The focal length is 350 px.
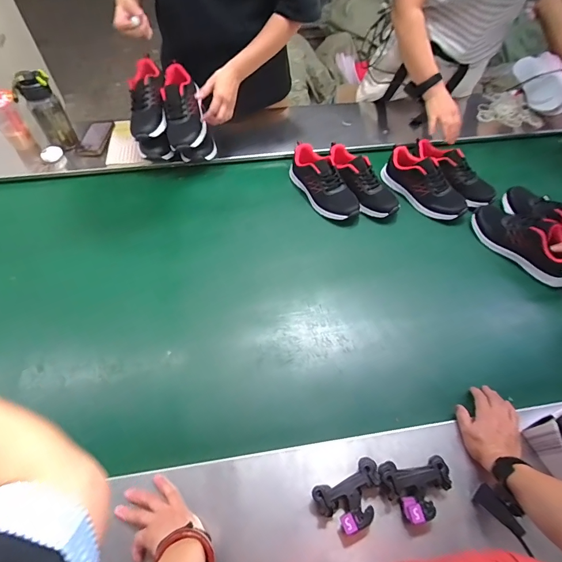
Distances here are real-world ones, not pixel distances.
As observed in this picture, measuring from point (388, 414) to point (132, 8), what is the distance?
1016 mm

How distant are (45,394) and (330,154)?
2.801ft

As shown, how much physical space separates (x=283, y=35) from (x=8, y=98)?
728 mm

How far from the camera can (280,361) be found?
70.8cm

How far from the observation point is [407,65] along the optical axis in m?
1.046

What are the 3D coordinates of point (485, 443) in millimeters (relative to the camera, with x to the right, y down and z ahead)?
(327, 260, 566)

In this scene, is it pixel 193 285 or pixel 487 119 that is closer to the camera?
pixel 193 285

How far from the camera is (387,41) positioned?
3.734 feet

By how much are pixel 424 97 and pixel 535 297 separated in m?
0.637

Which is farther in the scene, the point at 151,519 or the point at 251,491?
the point at 251,491

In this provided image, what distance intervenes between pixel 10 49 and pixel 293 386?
7.195ft

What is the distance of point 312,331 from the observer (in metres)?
0.737

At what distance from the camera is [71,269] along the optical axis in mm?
827

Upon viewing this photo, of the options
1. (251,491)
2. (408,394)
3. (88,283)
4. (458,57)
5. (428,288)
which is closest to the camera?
(251,491)

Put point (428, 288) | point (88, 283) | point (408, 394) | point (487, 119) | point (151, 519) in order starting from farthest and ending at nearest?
point (487, 119) → point (428, 288) → point (88, 283) → point (408, 394) → point (151, 519)

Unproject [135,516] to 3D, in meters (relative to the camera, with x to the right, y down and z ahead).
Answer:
(-0.216, 0.347, 0.523)

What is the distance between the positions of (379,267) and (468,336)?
28.2cm

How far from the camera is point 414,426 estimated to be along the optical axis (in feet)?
2.069

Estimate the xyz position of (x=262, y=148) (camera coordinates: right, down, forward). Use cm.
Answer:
(-6.4, -45.3, 121.5)

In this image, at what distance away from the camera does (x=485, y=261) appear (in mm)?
869

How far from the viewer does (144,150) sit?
3.132ft

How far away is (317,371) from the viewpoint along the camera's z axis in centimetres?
69.5

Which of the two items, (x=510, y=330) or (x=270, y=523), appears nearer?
(x=270, y=523)
